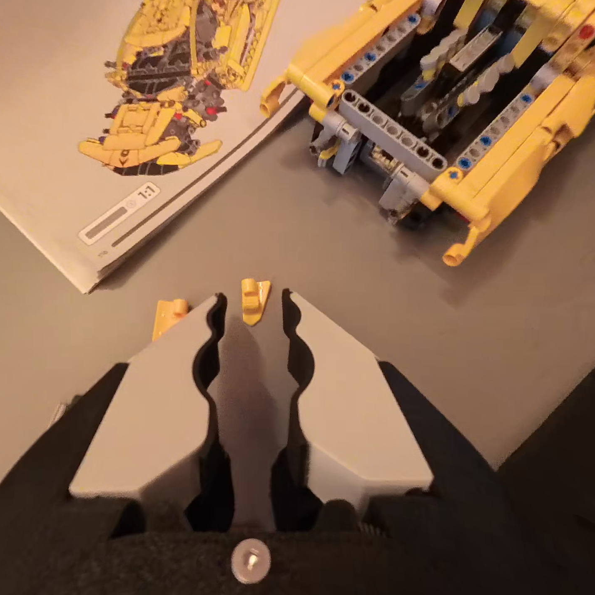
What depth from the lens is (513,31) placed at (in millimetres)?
184

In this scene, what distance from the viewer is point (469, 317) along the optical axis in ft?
0.60

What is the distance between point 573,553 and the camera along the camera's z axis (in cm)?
13.3

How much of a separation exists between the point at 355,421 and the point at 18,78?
0.830 feet

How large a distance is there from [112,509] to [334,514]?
0.04 metres

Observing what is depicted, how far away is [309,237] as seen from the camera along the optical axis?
0.18 metres

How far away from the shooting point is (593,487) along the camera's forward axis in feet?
0.47

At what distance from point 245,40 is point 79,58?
0.316ft

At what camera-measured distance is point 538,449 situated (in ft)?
0.51

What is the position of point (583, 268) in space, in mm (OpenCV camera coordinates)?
(149, -13, 202)

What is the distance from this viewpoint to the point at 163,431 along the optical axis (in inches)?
2.69

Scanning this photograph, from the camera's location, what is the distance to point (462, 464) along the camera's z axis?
69 mm

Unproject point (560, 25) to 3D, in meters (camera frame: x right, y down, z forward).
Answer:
(0.105, -0.108, 0.163)

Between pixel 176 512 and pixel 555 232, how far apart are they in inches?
9.15

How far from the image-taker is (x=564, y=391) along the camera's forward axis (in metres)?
0.18

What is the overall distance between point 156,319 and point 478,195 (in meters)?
0.15

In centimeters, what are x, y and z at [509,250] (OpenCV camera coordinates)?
(11.1, -2.2, 19.9)

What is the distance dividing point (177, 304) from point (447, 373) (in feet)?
0.44
